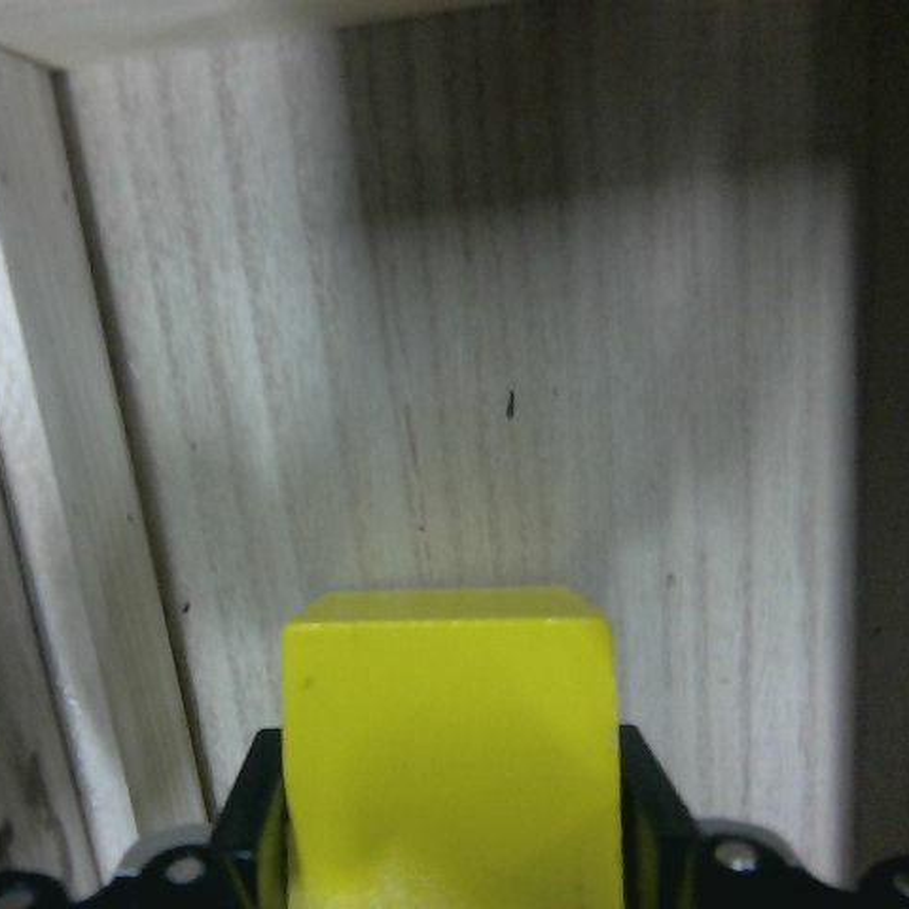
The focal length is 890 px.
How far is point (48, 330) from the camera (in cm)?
14.3
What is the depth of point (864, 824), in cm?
20.2
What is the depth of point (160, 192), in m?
0.165
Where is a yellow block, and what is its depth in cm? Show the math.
Pixel: (451, 714)
Endpoints: (285, 748), (616, 748)
Size in pixels = 616 - 285 = 331 px
Actual size ≈ 5.0 cm
Depth = focal length * actual size / size in pixels = 890 * 5.0 / 331 = 13.4 cm
